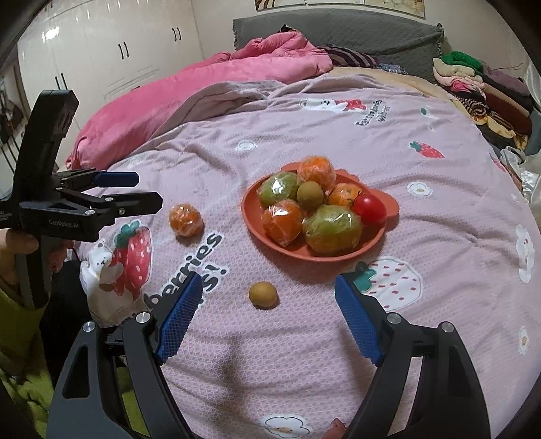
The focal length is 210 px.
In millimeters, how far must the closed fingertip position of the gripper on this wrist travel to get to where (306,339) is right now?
61

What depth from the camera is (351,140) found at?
1.012 ft

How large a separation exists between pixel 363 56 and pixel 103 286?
6.223 ft

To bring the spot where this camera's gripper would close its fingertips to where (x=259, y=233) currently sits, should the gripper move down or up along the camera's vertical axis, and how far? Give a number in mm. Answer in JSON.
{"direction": "up", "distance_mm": 26}

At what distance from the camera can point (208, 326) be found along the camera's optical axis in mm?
158

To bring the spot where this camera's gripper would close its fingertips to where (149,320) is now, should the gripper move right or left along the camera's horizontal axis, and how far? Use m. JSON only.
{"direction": "left", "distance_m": 0.049}

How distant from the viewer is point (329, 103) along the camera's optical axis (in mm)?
445

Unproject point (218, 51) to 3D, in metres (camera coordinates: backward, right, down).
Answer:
(-1.967, -0.650, -2.236)

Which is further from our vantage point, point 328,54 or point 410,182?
point 328,54

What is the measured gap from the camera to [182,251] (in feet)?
0.713

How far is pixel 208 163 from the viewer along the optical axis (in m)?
0.319

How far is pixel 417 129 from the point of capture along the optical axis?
33.2 centimetres

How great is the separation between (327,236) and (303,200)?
4.3 cm

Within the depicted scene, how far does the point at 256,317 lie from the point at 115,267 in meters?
0.195

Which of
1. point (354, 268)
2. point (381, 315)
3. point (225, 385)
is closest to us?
point (381, 315)

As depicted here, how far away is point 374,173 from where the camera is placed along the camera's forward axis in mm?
246

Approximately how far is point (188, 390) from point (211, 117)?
1.733 feet

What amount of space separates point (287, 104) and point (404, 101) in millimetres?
406

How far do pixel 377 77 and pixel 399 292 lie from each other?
1.198 metres

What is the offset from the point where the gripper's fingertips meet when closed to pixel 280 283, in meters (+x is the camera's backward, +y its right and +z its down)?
(-0.051, 0.010, 0.018)

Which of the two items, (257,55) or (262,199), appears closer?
(262,199)

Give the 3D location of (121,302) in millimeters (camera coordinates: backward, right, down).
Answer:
(-177, -165, 90)

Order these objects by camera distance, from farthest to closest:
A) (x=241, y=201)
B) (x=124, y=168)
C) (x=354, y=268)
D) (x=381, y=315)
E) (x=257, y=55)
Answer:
(x=257, y=55) > (x=124, y=168) > (x=241, y=201) > (x=354, y=268) > (x=381, y=315)

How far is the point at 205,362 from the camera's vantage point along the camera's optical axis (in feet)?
0.436

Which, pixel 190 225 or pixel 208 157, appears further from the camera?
pixel 208 157

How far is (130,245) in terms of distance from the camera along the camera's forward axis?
227 millimetres

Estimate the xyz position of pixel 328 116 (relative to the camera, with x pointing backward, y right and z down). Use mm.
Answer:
(-383, 126, -224)
